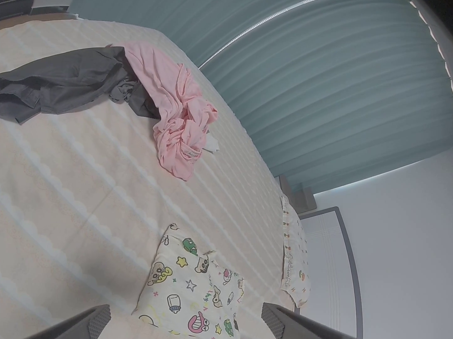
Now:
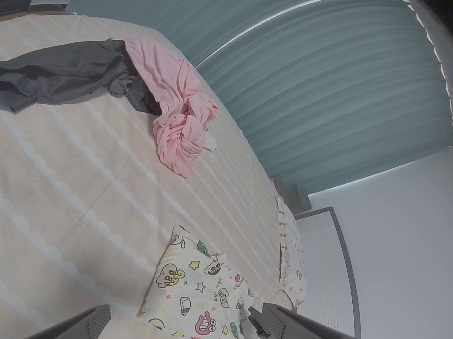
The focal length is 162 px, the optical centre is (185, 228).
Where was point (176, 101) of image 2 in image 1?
[175, 107]
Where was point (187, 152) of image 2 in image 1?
[187, 156]
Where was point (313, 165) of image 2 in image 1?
[318, 164]
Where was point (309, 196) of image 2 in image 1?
[314, 196]
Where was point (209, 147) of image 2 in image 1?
[211, 149]
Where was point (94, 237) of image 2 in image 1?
[97, 240]
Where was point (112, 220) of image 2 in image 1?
[113, 223]
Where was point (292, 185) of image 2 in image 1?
[297, 185]
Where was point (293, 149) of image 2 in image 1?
[298, 148]
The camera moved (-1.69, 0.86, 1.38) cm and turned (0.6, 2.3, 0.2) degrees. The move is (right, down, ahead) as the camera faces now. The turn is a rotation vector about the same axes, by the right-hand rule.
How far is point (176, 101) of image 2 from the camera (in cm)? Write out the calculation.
In image 1: (175, 107)
Lens distortion: too large to triangulate
Estimated depth ~ 30.3 cm
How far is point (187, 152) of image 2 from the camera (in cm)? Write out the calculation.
In image 1: (187, 156)
Lens distortion: small
Corrected for the turn = (187, 156) rotated by (-0.6, -2.3, -0.2) degrees = (180, 158)
Disparity in x = 180 - 187 = -7 px, too small to triangulate
Estimated depth ~ 37.1 cm
